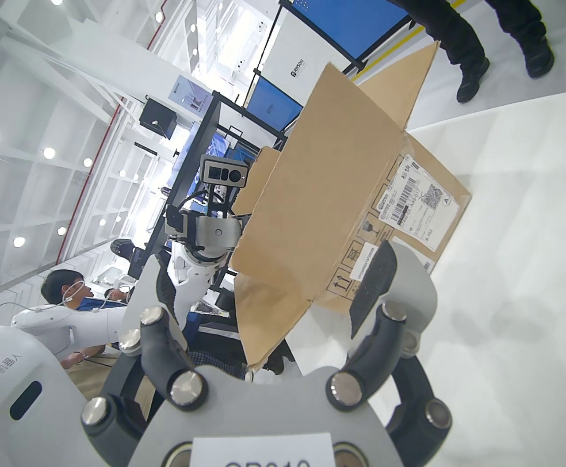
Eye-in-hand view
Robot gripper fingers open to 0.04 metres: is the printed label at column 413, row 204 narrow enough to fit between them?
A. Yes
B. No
B
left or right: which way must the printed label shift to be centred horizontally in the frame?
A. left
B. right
A
